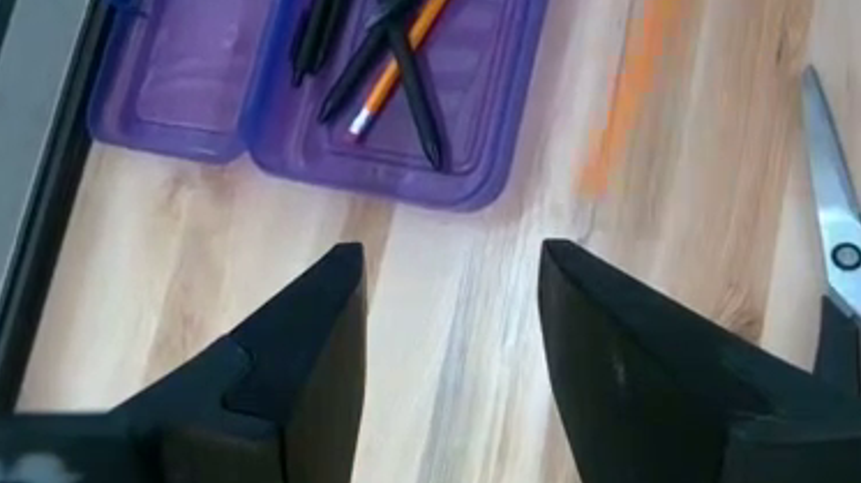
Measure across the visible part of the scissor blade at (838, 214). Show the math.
Actual size ≈ 10.3 cm
Endpoints: (809, 68), (859, 317)
Size in pixels = √((859 − 809)² + (317 − 68)²) = 254 px
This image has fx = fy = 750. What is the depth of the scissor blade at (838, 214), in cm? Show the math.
Depth = focal length × actual size / size in pixels = 750 × 10.3 / 254 = 30.4 cm
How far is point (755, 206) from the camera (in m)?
0.314
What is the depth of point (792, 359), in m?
0.295
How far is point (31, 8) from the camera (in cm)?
187.4
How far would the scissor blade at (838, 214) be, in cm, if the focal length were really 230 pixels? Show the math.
Depth = focal length × actual size / size in pixels = 230 × 10.3 / 254 = 9.3 cm
